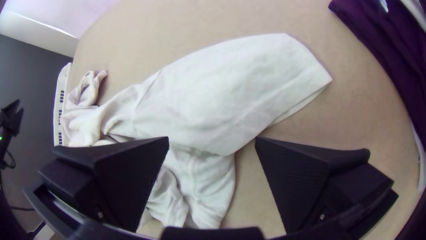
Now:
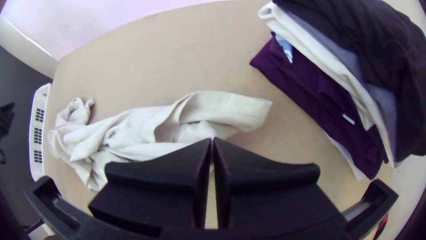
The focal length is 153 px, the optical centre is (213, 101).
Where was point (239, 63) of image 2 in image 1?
[312, 6]
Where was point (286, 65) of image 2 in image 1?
[382, 16]
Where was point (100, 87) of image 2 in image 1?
[115, 53]
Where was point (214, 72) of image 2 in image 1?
[277, 15]
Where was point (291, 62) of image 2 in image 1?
[387, 11]
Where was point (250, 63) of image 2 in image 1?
[329, 7]
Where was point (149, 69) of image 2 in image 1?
[176, 19]
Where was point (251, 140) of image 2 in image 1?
[340, 128]
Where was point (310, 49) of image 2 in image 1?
out of view
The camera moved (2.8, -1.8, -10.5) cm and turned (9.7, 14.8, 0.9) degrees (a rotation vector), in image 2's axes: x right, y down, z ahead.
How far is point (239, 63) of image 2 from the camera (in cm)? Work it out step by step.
In image 1: (312, 6)
Lens distortion: too large to triangulate
Estimated depth ≈ 27.0 cm
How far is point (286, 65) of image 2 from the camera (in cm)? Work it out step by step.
In image 1: (382, 16)
Lens distortion: too large to triangulate
Estimated depth ≈ 20.9 cm
